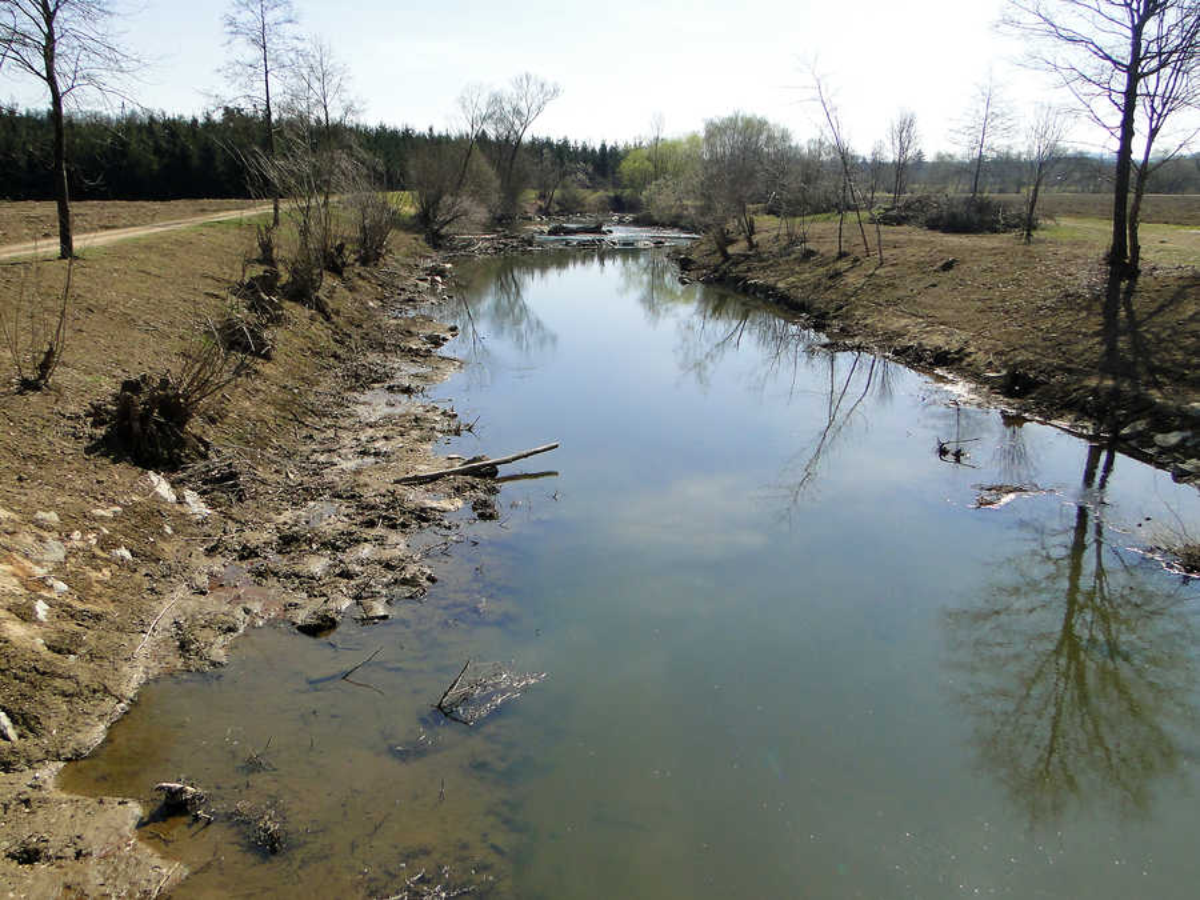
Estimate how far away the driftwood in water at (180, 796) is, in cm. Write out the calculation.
Edge pixels: (158, 799), (206, 797)
True span ≈ 31.4 cm
Apparent span = √((206 - 158)² + (799 - 797)²) = 48 px
Focal length ≈ 740 px
Distance from the camera = focal length × true span / apparent span = 740 × 31.4 / 48 = 484.1 cm
